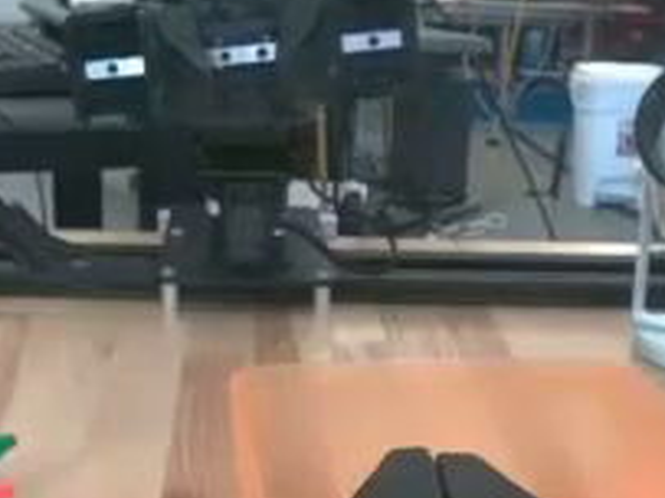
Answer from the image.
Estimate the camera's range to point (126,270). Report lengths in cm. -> 75.9 centimeters.
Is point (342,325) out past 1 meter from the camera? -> No.
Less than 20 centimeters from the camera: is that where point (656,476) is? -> No.
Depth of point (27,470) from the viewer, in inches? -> 20.0 inches.
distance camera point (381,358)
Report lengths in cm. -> 67.4 centimeters.
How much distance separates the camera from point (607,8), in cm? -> 412.3 centimeters.
